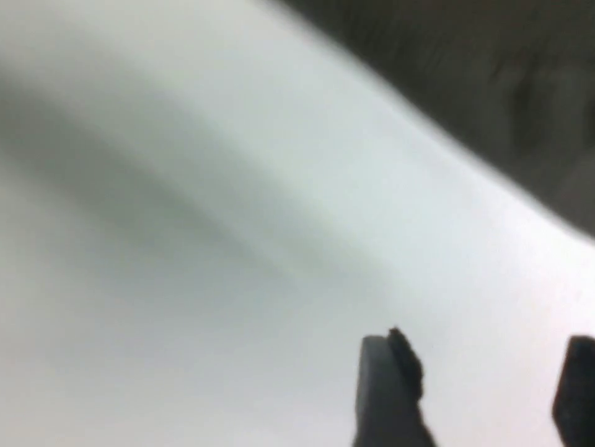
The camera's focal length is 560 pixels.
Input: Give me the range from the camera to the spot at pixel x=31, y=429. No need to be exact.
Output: About 20 centimeters.
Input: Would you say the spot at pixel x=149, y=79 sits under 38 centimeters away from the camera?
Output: Yep.
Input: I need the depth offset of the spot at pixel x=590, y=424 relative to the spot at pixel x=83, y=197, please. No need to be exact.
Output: About -5 centimeters.
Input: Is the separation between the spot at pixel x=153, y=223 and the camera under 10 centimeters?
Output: Nope.
